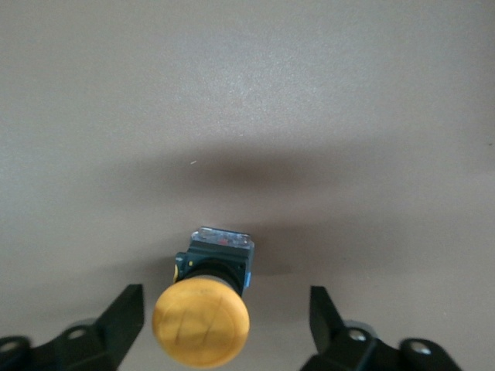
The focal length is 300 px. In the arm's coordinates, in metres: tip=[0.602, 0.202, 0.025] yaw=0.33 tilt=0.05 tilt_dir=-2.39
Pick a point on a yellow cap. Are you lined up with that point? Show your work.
Yellow cap: pixel (199, 316)
Going straight down, the gripper lands at: (229, 295)
Gap right in the image ≈ -0.006 m
Gap up in the image ≈ 0.017 m, after correcting for the viewing angle (in raw pixels, the point is below the landing spot)
Image right, in the arm's axes = (cos(yaw), sin(yaw)) = (cos(0.33), sin(0.33)) = (0.946, 0.324)
Image up, in the arm's axes = (-sin(yaw), cos(yaw)) = (-0.324, 0.946)
Move = gap right * image right + gap up * image up = -0.006 * (0.946, 0.324) + 0.017 * (-0.324, 0.946) = (-0.011, 0.014) m
Goal = tip + move = (0.602, 0.202) + (-0.011, 0.014) = (0.591, 0.216) m
Distance to move = sqrt((-0.011)^2 + 0.014^2) = 0.018 m
Lined up (within 0.02 m)? 0.018 < 0.02, so yes
